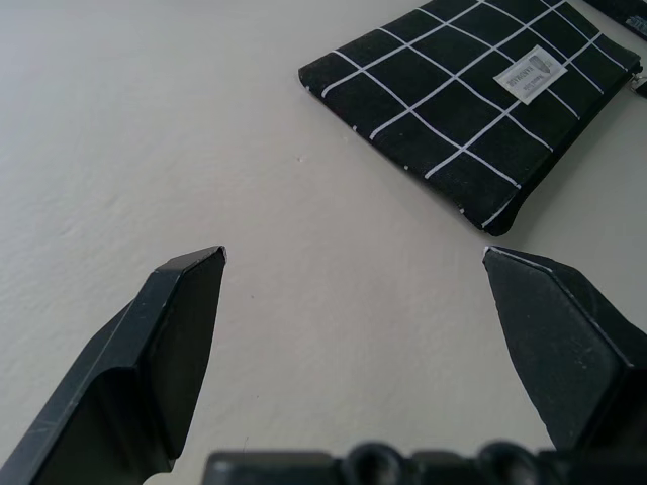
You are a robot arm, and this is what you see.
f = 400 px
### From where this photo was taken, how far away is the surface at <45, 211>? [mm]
Approximately 157 mm

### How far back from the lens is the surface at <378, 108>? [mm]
Approximately 209 mm

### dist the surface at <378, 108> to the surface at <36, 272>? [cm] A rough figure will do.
Approximately 17 cm

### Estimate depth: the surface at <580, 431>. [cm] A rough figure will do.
Approximately 7 cm

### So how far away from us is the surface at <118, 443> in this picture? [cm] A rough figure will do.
Approximately 6 cm

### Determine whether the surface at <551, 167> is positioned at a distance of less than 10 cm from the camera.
No

